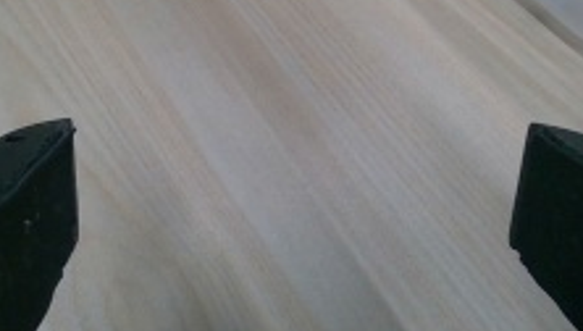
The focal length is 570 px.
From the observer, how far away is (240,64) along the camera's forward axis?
162 mm

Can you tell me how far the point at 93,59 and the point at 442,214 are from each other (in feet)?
0.341

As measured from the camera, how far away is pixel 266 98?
158mm

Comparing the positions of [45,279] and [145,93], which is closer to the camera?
[45,279]

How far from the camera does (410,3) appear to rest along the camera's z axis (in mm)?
178

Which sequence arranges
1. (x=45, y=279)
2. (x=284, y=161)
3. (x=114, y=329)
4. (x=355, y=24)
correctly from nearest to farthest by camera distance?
(x=45, y=279) → (x=114, y=329) → (x=284, y=161) → (x=355, y=24)

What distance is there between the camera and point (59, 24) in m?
0.163

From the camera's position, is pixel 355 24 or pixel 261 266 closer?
pixel 261 266

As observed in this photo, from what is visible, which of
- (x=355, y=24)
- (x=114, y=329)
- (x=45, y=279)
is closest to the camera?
(x=45, y=279)

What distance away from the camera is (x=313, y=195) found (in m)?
0.147

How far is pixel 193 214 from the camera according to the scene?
0.141m

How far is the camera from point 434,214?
0.485ft

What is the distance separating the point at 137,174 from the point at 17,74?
0.158ft

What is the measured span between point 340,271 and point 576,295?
0.067m

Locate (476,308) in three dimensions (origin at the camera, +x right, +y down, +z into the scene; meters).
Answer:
(0.042, 0.032, 0.139)

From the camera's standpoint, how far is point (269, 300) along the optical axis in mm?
135

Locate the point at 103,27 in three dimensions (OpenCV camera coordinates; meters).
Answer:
(-0.056, -0.041, 0.163)

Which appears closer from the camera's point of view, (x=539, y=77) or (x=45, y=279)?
(x=45, y=279)

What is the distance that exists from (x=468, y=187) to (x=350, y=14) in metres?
0.062

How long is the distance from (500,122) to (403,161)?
0.102 ft

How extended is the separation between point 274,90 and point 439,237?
0.058m

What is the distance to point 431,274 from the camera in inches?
5.56

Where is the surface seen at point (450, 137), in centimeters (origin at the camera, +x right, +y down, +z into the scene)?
(4.2, -0.8, 15.8)
